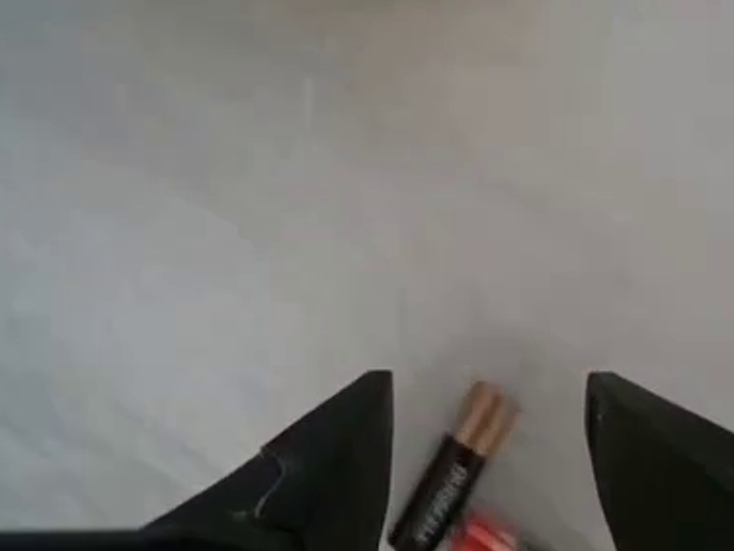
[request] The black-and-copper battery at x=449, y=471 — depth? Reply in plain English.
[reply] Looking through the camera, the black-and-copper battery at x=449, y=471 is about 16.2 cm away.
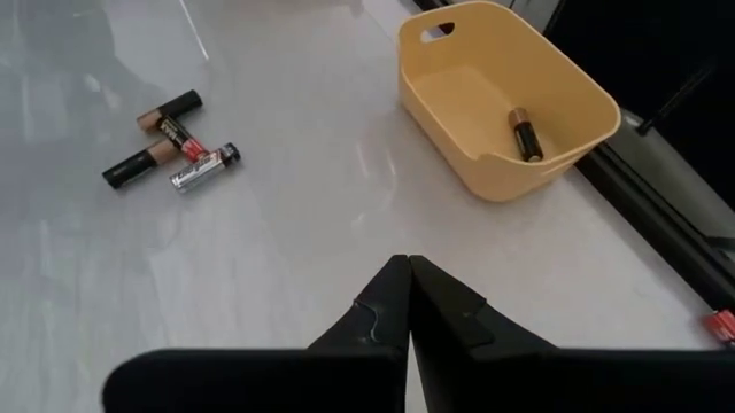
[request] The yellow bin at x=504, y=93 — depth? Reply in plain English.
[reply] Looking through the camera, the yellow bin at x=504, y=93 is about 31.8 cm away.
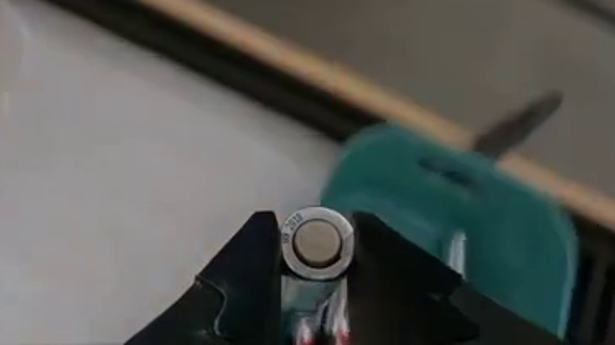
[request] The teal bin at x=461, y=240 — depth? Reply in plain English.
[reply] Looking through the camera, the teal bin at x=461, y=240 is about 27.3 cm away.
